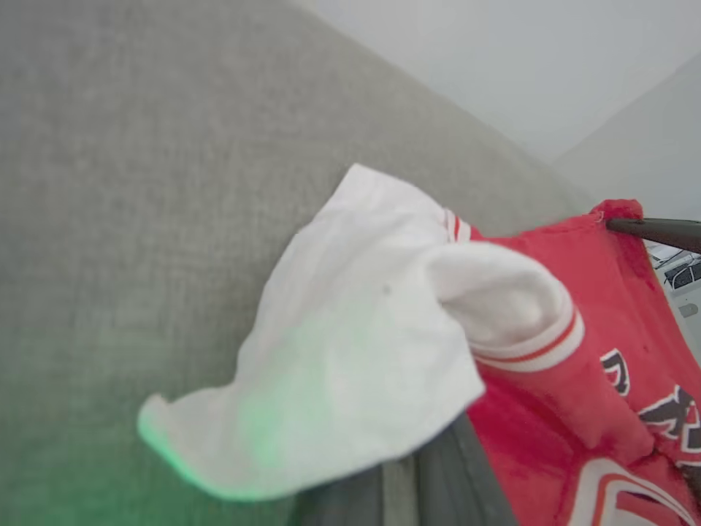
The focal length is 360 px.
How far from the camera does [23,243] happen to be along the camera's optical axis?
0.324ft

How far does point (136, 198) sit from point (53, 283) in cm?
3.4

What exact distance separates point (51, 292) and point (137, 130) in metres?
0.062

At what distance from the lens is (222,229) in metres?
0.126

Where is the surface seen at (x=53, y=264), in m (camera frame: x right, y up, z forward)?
(-0.077, 0.000, 0.100)

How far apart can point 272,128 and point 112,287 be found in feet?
0.302

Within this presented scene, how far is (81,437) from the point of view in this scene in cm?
8.7

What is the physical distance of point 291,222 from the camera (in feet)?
0.459

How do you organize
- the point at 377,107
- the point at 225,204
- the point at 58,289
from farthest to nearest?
1. the point at 377,107
2. the point at 225,204
3. the point at 58,289

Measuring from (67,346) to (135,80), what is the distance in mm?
101

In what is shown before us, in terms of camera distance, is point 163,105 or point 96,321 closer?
point 96,321

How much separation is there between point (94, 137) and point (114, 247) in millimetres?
41

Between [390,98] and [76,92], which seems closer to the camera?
[76,92]

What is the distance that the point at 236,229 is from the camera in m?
0.128

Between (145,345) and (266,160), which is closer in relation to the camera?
(145,345)

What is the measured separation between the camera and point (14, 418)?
8.3 centimetres

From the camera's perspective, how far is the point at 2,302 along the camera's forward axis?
0.300ft

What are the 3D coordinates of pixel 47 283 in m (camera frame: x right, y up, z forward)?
(-0.076, -0.005, 0.097)

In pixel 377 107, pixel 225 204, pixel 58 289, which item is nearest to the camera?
pixel 58 289

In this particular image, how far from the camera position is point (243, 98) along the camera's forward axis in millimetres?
162

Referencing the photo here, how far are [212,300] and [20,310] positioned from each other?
0.141 ft

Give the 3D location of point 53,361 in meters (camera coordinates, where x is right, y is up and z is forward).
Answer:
(-0.069, -0.023, 0.091)

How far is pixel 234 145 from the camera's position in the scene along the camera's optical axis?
0.480ft
